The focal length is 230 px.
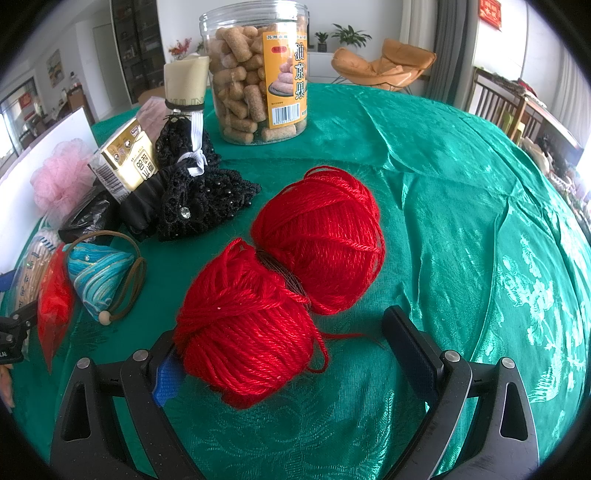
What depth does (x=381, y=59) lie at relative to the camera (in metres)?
1.418

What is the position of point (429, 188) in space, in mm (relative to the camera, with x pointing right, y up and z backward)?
(119, 50, -171)

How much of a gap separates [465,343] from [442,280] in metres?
0.042

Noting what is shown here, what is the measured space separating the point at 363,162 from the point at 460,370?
7.12 inches

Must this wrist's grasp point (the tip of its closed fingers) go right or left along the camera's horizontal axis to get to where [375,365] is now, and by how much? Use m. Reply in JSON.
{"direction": "right", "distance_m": 0.038}

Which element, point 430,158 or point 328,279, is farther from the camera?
point 430,158

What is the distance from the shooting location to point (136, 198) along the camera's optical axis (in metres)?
0.122

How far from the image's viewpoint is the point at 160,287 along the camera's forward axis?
120mm

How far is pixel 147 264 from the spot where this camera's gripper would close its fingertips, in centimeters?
10.0

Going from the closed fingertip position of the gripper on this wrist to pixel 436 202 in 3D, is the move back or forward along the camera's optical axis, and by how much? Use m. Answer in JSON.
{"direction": "forward", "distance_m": 0.031}

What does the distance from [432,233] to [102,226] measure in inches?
9.38

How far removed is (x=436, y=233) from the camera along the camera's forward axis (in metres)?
0.140

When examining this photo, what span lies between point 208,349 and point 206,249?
3.15 inches

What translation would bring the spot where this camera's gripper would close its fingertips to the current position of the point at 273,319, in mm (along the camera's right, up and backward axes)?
(-8, 12, 57)

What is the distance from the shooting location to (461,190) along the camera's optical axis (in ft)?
0.564

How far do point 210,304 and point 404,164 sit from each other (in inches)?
8.05

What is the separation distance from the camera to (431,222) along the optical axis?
0.147 metres

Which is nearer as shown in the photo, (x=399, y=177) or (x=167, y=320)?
(x=167, y=320)

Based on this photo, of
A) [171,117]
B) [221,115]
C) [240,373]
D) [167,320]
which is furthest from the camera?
[221,115]

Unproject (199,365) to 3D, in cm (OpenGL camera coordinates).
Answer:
(-3.3, -4.2, -6.7)

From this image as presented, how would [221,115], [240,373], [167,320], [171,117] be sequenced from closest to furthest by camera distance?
[240,373] < [167,320] < [171,117] < [221,115]

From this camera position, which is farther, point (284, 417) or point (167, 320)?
point (167, 320)

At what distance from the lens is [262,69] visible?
0.152 metres

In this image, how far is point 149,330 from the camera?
0.103m

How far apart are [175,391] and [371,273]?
94 mm

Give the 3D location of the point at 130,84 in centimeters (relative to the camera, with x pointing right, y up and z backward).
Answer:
(-238.5, 236.4, -207.4)

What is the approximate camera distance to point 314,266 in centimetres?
8.4
